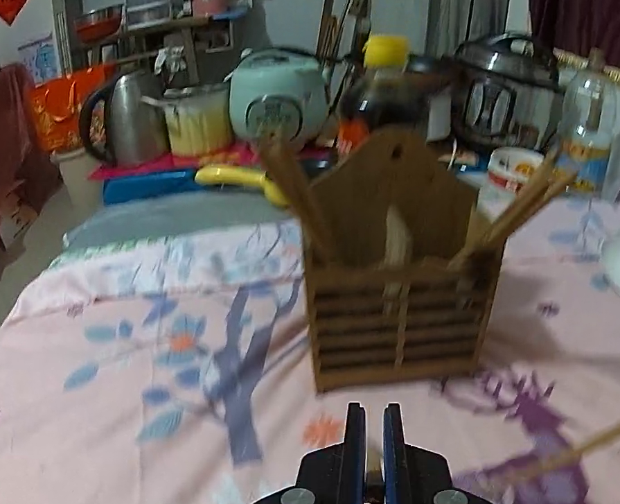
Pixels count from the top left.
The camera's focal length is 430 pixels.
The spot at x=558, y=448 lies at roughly 10.2 in from the camera.
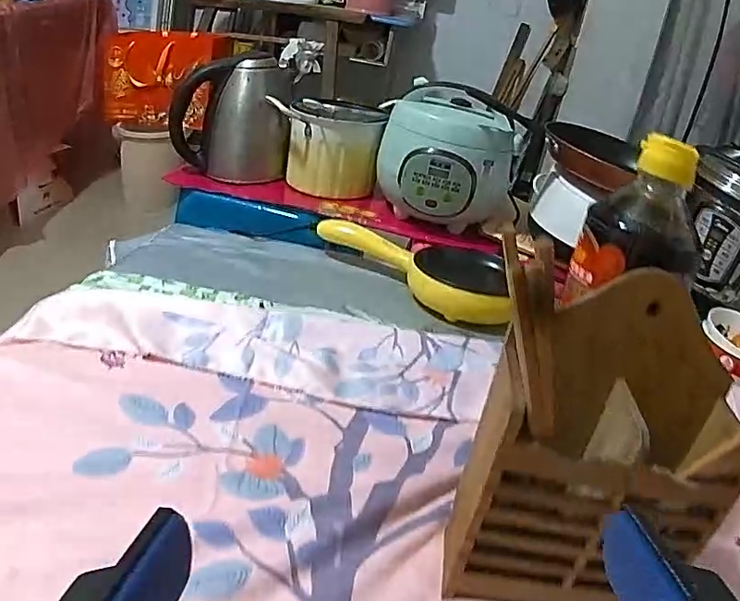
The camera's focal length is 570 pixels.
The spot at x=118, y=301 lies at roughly 20.1 in from the camera.
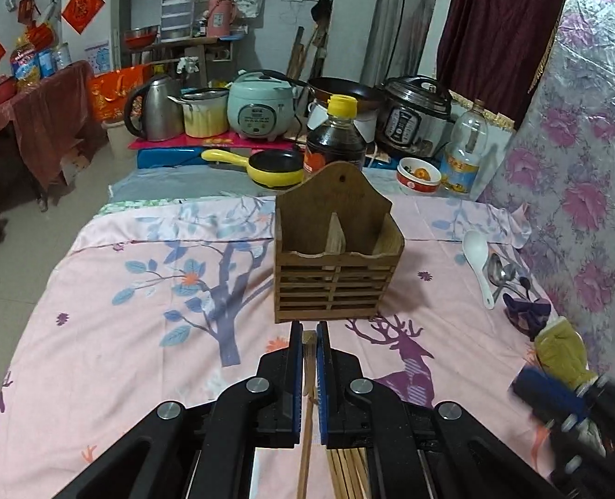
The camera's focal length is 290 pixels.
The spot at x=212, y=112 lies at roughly 31.7 in from the camera.
